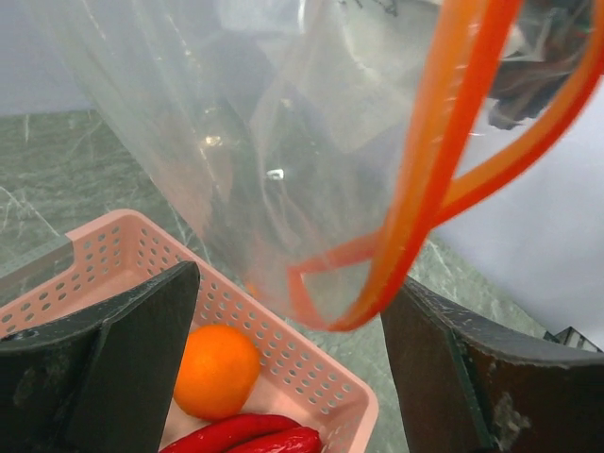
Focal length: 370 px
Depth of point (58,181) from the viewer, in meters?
0.452 meters.
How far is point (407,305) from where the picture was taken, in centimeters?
11.6 centimeters.
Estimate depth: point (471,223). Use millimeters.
662 millimeters.
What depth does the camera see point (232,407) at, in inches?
11.7 inches.
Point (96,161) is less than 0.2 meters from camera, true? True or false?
False.
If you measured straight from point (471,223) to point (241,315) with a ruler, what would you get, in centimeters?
49.4 centimeters.
